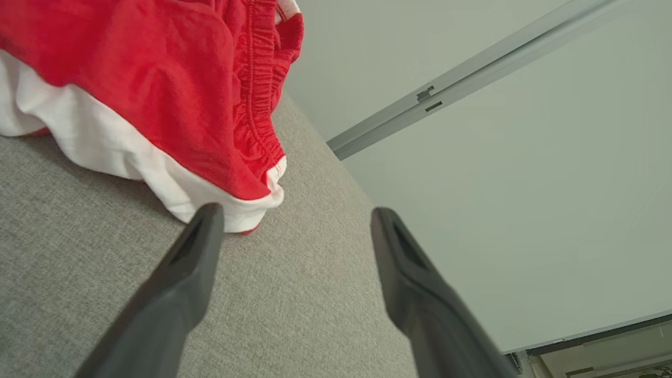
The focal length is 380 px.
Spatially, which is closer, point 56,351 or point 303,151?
point 56,351

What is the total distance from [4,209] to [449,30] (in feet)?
2.38

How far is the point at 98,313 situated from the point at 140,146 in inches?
2.89

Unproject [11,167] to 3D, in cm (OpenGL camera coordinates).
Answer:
(-13.1, 0.9, -13.3)

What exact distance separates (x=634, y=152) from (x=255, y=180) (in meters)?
0.94

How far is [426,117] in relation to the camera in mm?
811

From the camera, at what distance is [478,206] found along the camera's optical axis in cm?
95.1

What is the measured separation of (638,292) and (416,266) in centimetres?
136.5

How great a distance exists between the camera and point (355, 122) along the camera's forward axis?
807 mm

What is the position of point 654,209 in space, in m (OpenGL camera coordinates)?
(0.747, -0.050, -0.954)

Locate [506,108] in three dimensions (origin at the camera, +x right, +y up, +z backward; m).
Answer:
(0.341, 0.162, -0.801)

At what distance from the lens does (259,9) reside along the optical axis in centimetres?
22.0

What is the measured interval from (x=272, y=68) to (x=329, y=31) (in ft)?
1.68

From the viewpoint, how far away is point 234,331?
19.9cm

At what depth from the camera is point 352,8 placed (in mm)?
672

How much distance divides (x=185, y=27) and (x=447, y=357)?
183mm

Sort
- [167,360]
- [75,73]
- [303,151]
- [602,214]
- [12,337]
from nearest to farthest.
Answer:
[167,360] < [12,337] < [75,73] < [303,151] < [602,214]

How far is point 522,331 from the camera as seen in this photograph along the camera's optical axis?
49.40 inches

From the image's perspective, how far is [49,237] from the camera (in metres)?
0.14

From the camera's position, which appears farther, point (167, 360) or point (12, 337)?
point (12, 337)

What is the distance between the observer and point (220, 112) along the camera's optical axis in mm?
177

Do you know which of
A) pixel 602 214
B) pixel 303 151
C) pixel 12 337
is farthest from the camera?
pixel 602 214

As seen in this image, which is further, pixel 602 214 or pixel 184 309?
pixel 602 214
